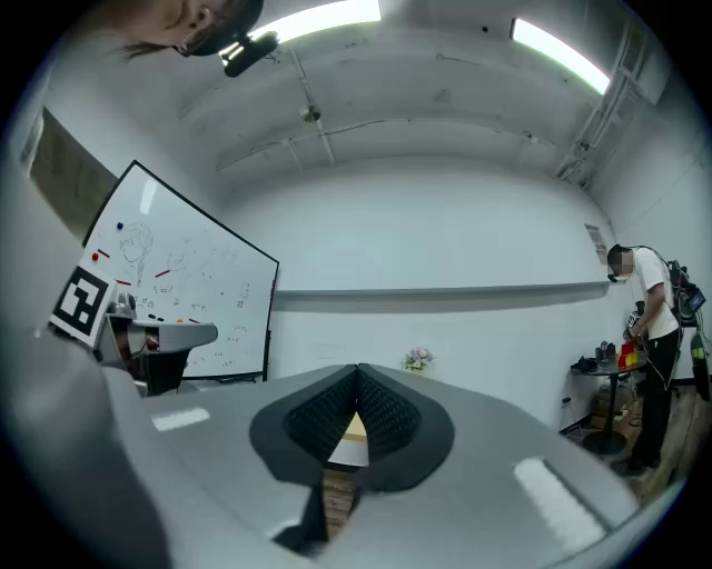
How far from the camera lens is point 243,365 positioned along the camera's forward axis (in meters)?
0.889

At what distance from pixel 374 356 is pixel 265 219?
5.784 ft

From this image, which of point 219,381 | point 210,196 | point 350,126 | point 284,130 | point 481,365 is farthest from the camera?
point 210,196

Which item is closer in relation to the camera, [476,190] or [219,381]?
[219,381]

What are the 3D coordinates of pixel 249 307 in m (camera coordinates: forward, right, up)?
(1.020, -0.734, -0.180)

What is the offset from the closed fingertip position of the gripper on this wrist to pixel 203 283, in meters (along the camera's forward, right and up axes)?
(0.614, -0.833, 0.036)

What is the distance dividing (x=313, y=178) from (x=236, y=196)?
1.315 metres

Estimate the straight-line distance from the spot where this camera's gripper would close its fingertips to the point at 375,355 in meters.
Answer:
1.184

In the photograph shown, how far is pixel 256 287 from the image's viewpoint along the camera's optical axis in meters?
1.098

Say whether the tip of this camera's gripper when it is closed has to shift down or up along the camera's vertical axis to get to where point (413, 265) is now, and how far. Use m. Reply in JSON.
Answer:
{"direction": "up", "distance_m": 0.169}

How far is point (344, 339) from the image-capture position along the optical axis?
4.095 ft

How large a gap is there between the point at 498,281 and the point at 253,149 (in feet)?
9.718

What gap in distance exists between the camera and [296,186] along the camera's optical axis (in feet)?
5.835

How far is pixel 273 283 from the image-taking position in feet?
4.151

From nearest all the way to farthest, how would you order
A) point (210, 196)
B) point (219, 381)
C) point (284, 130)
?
point (219, 381) → point (284, 130) → point (210, 196)

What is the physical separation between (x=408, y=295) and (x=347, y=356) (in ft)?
2.182

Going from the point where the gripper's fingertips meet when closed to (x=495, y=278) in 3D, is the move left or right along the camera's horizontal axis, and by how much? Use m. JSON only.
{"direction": "right", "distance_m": 1.025}

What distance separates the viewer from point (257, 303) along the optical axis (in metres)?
1.091

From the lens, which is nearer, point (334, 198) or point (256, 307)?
point (256, 307)

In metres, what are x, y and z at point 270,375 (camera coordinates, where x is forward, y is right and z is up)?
(1.234, -0.744, -0.808)

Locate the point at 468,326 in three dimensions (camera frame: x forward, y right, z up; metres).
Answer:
(1.118, 0.841, -0.345)

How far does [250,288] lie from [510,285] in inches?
73.72

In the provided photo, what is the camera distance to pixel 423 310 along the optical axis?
122.2 cm

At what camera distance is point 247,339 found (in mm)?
963

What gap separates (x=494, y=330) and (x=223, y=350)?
1.861m

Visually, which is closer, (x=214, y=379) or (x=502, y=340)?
(x=214, y=379)

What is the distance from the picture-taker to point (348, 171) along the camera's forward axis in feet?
5.576
